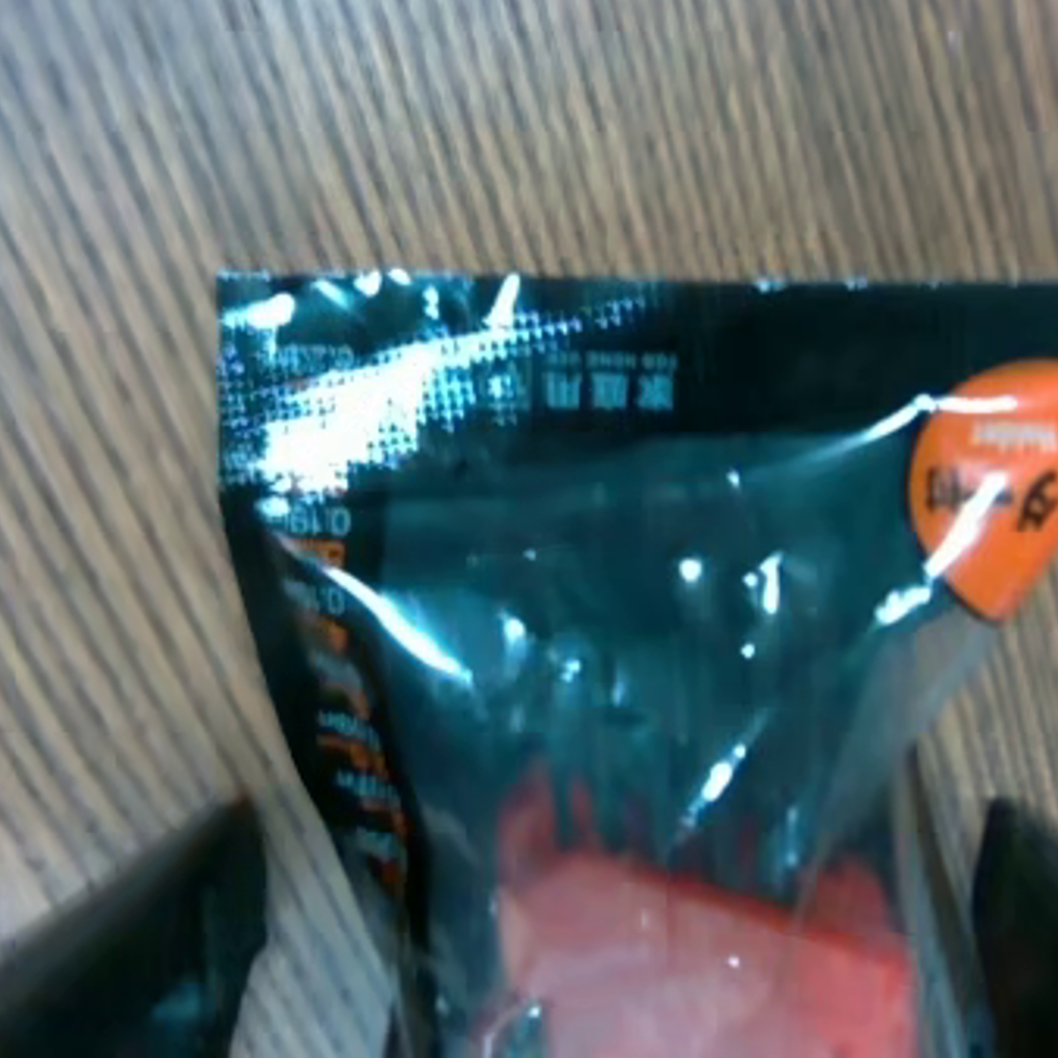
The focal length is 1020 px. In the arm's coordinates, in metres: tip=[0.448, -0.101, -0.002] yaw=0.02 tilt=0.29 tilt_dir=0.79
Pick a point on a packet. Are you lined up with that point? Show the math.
Packet: at (649, 521)
Spot straight below the gripper: (608, 855)
Gap right in the picture ≈ 0.002 m
Gap up in the picture ≈ 0.035 m
Picture right, in the arm's axes = (cos(yaw), sin(yaw)) = (cos(0.02), sin(0.02)) = (1.000, 0.020)
Picture up, in the arm's axes = (-sin(yaw), cos(yaw)) = (-0.020, 1.000)
Move = gap right · picture right + gap up · picture up = 0.002 · (1.000, 0.020) + 0.035 · (-0.020, 1.000) = (0.001, 0.035) m
New position = tip + move = (0.448, -0.101) + (0.001, 0.035) = (0.449, -0.066) m
Distance to move = √(0.001² + 0.035²) = 0.035 m
Lined up (within 0.02 m)? 0.035 ≥ 0.02, so no
